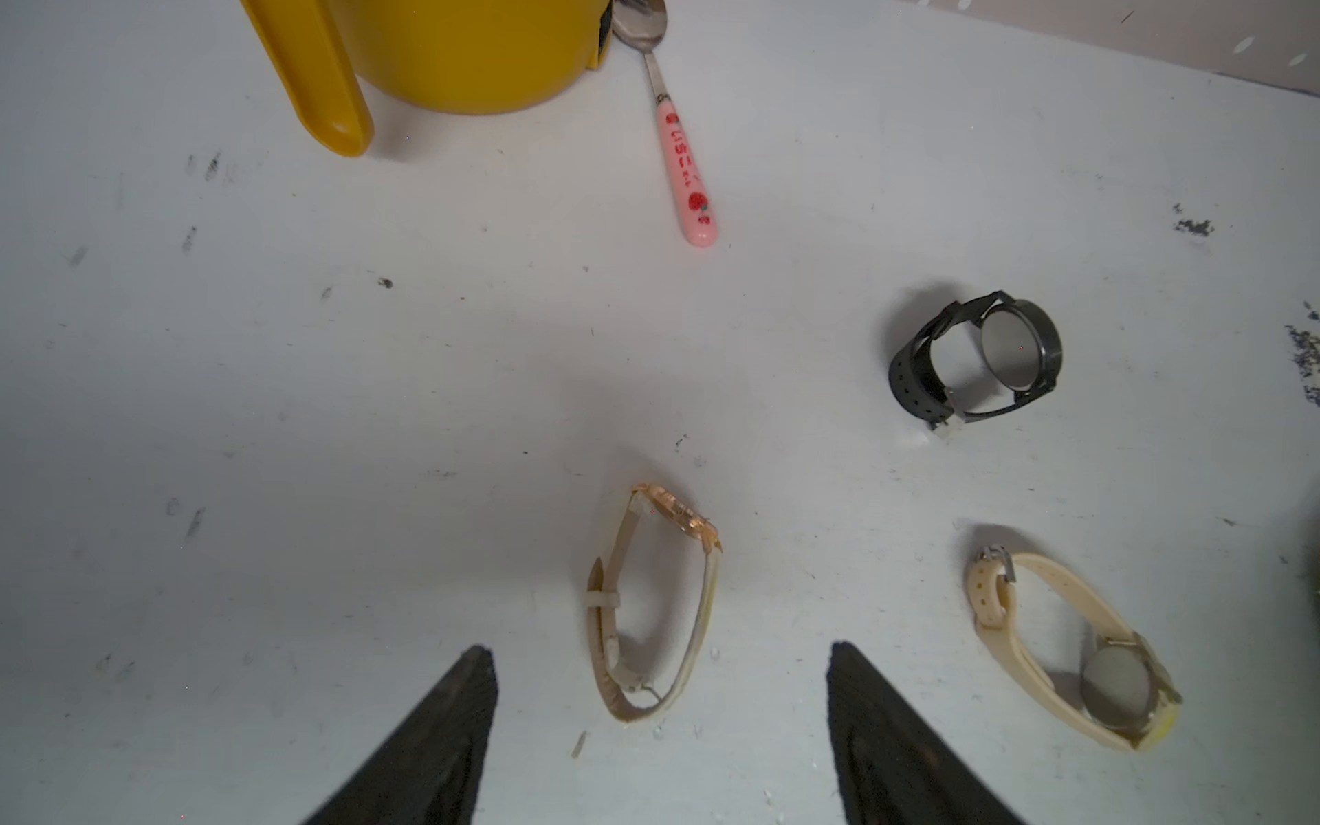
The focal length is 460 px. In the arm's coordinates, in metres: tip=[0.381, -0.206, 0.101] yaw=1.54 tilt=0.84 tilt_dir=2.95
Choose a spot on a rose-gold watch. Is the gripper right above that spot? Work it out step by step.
Rose-gold watch: pixel (675, 517)
Going straight down, the gripper lands at: (621, 631)
Offset right in the picture ~ 0.017 m
Offset up in the picture ~ 0.036 m
Picture right, in the arm's axes = (cos(yaw), sin(yaw)) = (cos(1.54), sin(1.54)) = (0.031, 1.000)
Picture up, in the arm's axes = (-sin(yaw), cos(yaw)) = (-1.000, 0.031)
Move = offset right * picture right + offset up * picture up = 0.017 * (0.031, 1.000) + 0.036 * (-1.000, 0.031) = (-0.035, 0.018) m
Goal = tip + move = (0.381, -0.206) + (-0.035, 0.018) = (0.346, -0.188) m
Length of the move = sqrt((-0.035)**2 + 0.018**2) = 0.039 m
Lined up (within 0.02 m)? 0.039 >= 0.02, so no
